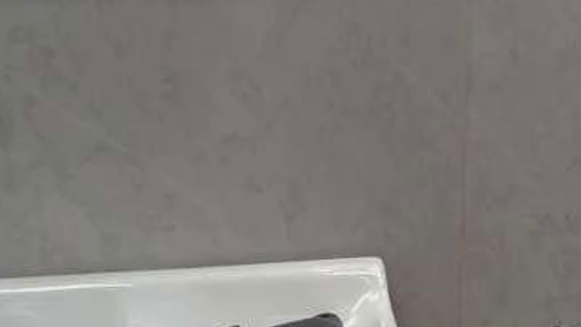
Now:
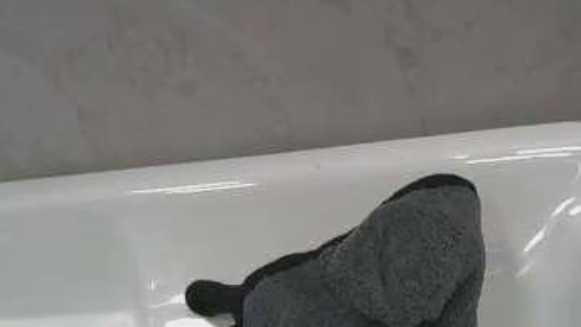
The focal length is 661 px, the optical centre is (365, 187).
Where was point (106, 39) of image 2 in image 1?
[129, 198]
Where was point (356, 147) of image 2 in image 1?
[259, 264]
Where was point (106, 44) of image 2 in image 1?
[128, 200]
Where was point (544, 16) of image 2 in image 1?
[359, 201]
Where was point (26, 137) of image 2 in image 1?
[65, 250]
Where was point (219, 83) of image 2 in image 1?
[187, 225]
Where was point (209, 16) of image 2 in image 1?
[188, 190]
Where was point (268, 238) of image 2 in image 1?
[206, 312]
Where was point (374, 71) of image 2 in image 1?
[272, 224]
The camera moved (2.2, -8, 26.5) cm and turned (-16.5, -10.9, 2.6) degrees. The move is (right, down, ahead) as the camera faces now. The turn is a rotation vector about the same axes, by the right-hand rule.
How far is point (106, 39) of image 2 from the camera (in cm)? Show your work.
In image 1: (129, 198)
Lens distortion: small
With the camera's turn undone = (129, 198) rotated by (16.5, 10.9, -2.6) degrees = (255, 15)
Disparity in x = 255 - 106 = 149 px
Pixels from centre = 255 - 365 = -110 px
Depth = (focal length * move right - pixels from centre * move ahead) / disparity = (661 * 2.2 - (-110) * 26.5) / 149 = (1454.2 - (-2915)) / 149 = 4369.2 / 149 = 29.3 cm
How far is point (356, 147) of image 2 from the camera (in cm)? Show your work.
In image 1: (259, 264)
Lens distortion: small
With the camera's turn undone = (259, 264) rotated by (16.5, 10.9, -2.6) degrees = (385, 74)
Disparity in y = 74 - 147 = -73 px
Pixels from centre = 74 - 187 = -113 px
Depth = (focal length * move down - pixels from centre * move ahead) / disparity = (661 * (-8) - (-113) * 26.5) / (-73) = (-5288 - (-2994.5)) / (-73) = -2293.5 / (-73) = 31.4 cm
